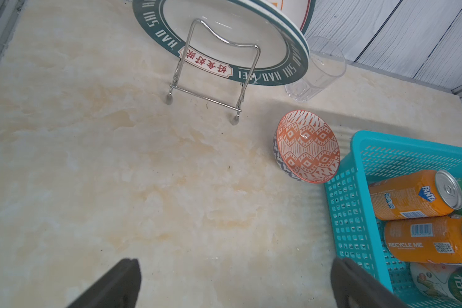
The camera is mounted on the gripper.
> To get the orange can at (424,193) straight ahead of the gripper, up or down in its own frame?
down
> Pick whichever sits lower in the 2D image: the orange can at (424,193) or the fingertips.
the fingertips
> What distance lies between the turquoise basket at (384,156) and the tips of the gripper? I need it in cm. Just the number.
36.1
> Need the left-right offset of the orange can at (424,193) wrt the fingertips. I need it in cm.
right: 28.0
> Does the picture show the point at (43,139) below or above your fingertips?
above
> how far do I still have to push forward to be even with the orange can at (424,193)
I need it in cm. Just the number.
17.4
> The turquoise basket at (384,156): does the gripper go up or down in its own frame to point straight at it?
down
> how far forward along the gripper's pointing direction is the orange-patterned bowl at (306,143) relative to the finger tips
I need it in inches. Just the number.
10.6
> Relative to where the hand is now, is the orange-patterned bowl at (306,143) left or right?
right
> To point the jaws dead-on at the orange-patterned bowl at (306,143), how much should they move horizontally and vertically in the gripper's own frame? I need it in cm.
right: 13.8, down: 7.8
